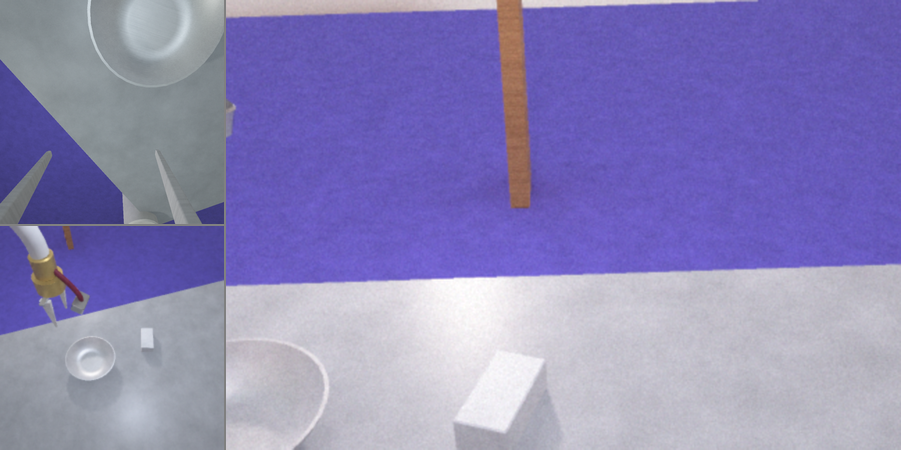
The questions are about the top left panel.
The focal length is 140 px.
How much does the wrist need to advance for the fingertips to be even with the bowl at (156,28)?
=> Around 13.2 cm forward.
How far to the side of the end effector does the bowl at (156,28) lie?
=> Estimate: 6.2 cm to the right.
